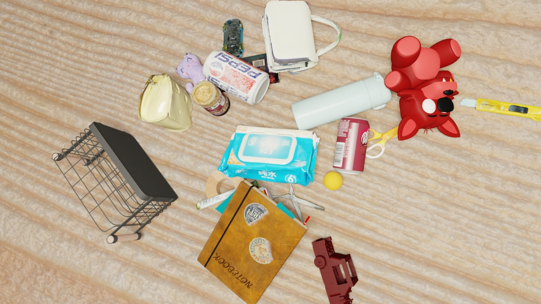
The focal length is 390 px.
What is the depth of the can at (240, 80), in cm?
86.1
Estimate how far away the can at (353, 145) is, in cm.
80.8
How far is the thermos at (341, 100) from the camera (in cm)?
83.1
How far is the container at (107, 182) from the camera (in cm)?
85.5
